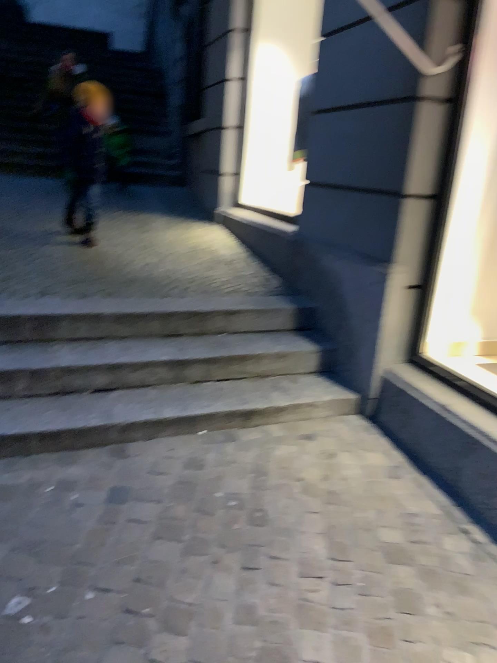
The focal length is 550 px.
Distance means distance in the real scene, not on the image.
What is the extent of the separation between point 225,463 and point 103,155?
8.37 feet

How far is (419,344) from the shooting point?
106 inches

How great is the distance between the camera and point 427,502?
209cm

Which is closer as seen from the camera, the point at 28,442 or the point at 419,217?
the point at 28,442

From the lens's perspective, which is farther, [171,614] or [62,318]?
[62,318]

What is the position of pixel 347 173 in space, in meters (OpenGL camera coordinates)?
(0.49, 0.74, -2.73)

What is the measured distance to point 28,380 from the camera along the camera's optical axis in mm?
2482

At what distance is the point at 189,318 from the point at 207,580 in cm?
161

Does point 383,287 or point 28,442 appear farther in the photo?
point 383,287

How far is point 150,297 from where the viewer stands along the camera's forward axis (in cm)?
300

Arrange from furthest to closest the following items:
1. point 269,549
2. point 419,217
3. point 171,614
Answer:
point 419,217
point 269,549
point 171,614

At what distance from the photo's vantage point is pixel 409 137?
2629 millimetres

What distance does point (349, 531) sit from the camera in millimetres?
1923

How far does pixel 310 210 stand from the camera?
9.31 feet

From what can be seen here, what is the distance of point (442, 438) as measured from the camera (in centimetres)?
222

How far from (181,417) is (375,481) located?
900 mm

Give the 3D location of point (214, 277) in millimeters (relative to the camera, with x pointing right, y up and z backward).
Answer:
(-223, 321, -3762)

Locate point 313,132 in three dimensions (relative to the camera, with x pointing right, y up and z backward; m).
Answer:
(0.34, 0.99, -2.84)

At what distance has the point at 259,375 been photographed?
2873 millimetres

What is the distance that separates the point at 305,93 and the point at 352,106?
0.42 meters

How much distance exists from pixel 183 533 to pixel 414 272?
5.31ft

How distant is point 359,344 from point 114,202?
2201 mm

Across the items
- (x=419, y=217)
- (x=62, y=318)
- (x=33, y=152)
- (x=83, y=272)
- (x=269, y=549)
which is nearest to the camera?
(x=269, y=549)
